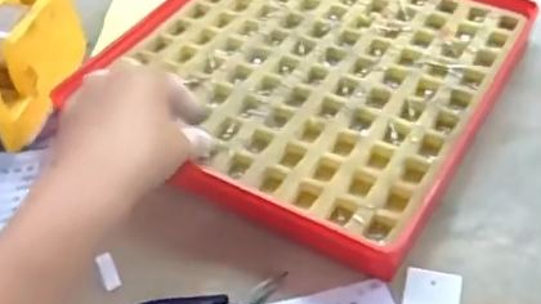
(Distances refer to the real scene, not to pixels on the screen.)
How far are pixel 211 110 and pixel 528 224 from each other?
0.224 meters

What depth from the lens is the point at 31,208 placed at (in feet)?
1.147

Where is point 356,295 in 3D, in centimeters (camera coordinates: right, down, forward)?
(5.0, 8.2, 42.1)

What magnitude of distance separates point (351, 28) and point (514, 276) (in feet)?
0.759

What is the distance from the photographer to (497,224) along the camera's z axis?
44.7 cm

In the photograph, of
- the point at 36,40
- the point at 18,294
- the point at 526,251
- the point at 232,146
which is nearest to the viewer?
the point at 18,294

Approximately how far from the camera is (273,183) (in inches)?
18.13

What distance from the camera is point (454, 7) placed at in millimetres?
565

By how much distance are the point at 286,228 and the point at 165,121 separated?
99mm

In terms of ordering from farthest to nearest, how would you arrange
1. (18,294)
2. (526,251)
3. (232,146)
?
(232,146)
(526,251)
(18,294)

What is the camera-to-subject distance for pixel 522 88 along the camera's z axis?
20.47 inches

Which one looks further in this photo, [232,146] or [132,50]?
[132,50]

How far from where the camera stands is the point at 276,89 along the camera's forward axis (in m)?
0.517

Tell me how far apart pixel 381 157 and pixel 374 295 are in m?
0.097

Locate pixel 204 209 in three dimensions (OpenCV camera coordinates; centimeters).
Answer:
(-4.4, 3.8, 48.9)

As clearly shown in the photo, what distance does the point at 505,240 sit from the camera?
0.437m

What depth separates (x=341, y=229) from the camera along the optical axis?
42.8 cm

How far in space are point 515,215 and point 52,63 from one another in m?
0.352

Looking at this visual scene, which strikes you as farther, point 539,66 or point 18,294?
point 539,66

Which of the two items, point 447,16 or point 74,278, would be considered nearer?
point 74,278

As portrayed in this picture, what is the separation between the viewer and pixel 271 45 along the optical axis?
55.3cm

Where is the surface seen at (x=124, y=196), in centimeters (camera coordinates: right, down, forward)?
(-7.4, 2.2, 37.1)
